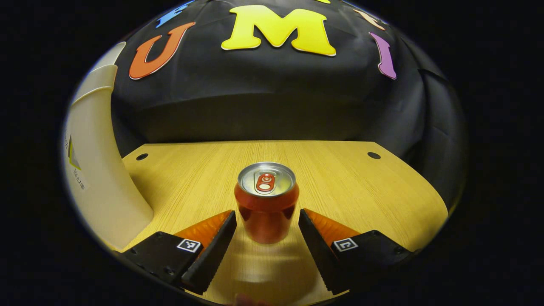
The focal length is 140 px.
more remote of the spot at (186, 238) and the spot at (283, 117): spot at (283, 117)
the spot at (211, 192) depth from viewpoint (millimetres): 226
the spot at (283, 117) → the spot at (196, 176) length (millimetres): 302
depth at the spot at (224, 210) (millimetres): 192
more distant of the spot at (353, 163) / the spot at (196, 176): spot at (353, 163)
the spot at (325, 225) depth from viewpoint (millimetres): 101
